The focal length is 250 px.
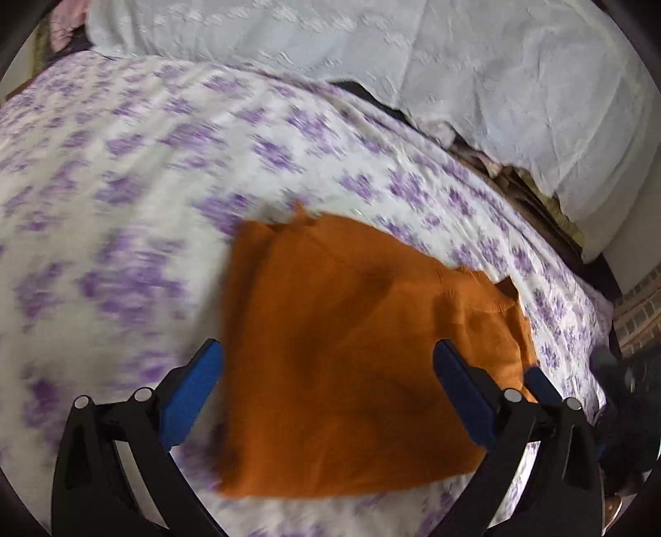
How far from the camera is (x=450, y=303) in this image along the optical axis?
201mm

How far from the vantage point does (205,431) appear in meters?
0.106

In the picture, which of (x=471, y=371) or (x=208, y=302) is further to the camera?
(x=208, y=302)

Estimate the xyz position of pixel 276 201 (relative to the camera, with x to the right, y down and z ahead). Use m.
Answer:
(-0.046, -0.063, 0.219)

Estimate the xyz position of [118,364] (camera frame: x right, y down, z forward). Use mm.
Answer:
(-109, 49, 93)

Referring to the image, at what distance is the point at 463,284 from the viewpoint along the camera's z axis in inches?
8.88

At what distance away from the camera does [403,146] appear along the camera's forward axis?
362 mm

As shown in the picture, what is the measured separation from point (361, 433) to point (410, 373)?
50 mm

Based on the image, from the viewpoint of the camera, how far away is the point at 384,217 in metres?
0.278

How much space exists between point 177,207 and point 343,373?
0.532 ft

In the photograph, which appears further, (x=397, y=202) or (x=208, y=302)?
(x=397, y=202)

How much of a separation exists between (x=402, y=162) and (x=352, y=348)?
0.292 meters

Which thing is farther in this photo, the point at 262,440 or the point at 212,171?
the point at 212,171

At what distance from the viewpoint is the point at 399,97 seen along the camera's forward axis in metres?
0.440

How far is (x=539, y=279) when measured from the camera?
0.338 meters

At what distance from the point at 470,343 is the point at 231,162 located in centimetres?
27.3

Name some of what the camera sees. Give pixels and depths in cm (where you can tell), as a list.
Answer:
- white lace-trimmed cover [475,70]
- orange knit sweater [351,364]: 14.5 cm
- bedsheet [124,174]: 15.7 cm

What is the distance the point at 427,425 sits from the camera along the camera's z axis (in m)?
0.129
